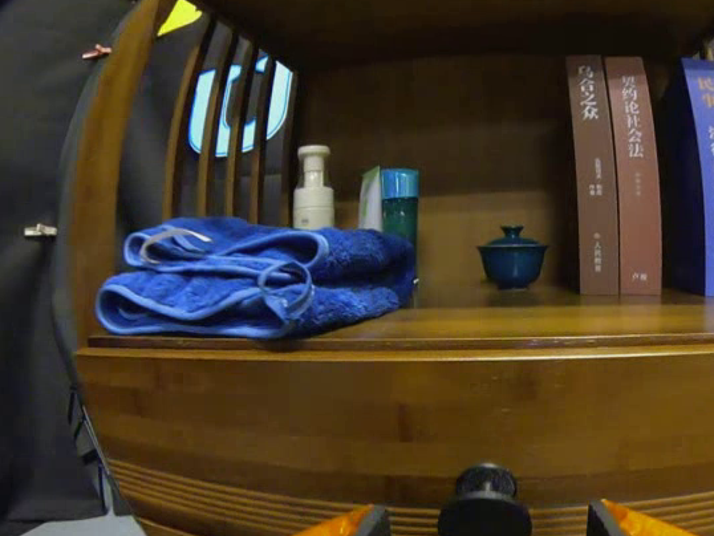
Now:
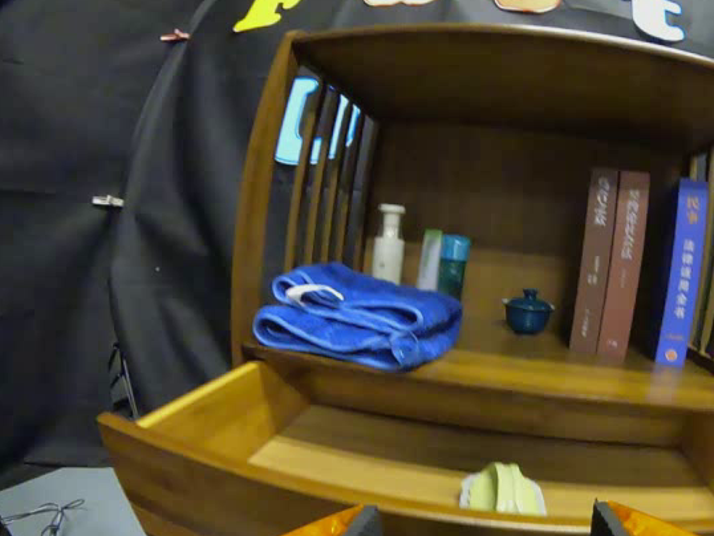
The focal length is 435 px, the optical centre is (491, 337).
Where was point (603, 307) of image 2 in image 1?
[617, 226]
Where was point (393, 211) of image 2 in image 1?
[314, 153]
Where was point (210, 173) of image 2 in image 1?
[141, 183]
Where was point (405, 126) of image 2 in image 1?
[330, 73]
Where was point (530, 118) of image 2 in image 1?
[474, 29]
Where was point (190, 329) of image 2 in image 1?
hidden
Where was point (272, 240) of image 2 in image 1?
hidden
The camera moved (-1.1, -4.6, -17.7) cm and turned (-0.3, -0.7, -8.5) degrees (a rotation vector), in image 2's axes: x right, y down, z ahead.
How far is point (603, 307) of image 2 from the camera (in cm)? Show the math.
In image 1: (617, 226)
Lens distortion: too large to triangulate
Depth by eye: about 52.4 cm
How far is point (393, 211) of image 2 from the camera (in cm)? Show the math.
In image 1: (314, 153)
Lens distortion: too large to triangulate
Depth by eye: about 56.5 cm
